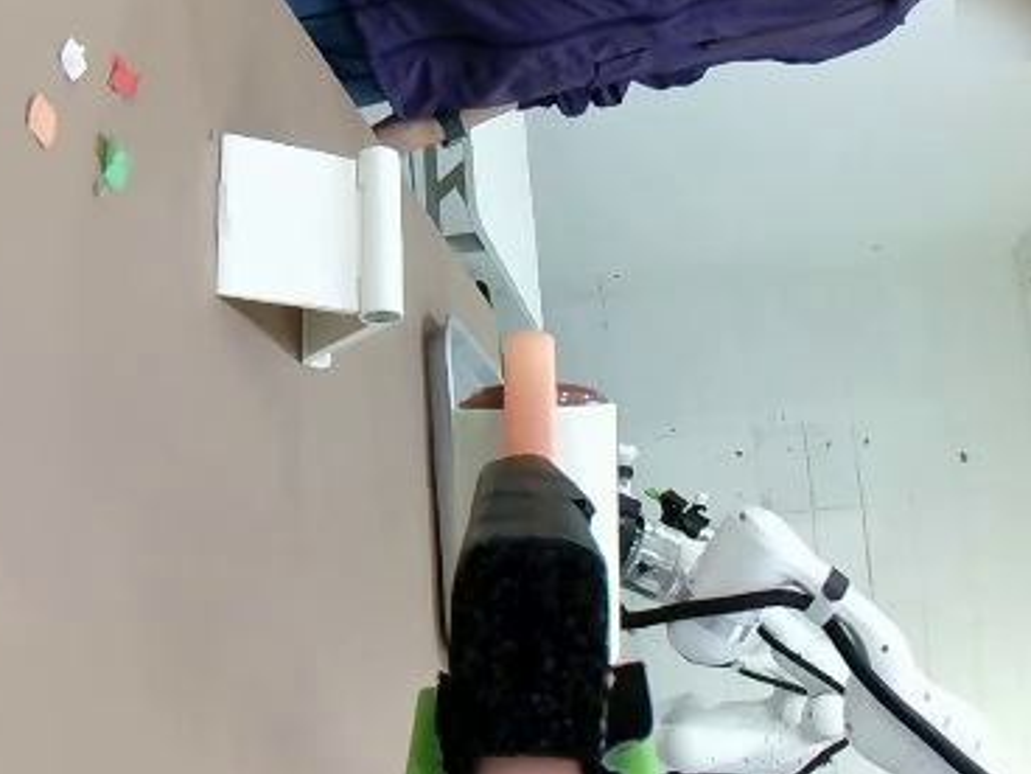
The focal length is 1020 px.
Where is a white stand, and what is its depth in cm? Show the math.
Position in the image: (312, 222)
Edges: (220, 249), (402, 255)
Apparent size = sqrt((402 - 220)^2 + (255 - 249)^2) = 182 px
Real size ≈ 10.7 cm
Depth = focal length * real size / apparent size = 1020 * 10.7 / 182 = 60.0 cm
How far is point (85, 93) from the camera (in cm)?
42.8
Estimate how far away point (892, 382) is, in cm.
393.2
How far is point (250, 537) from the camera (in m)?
0.567
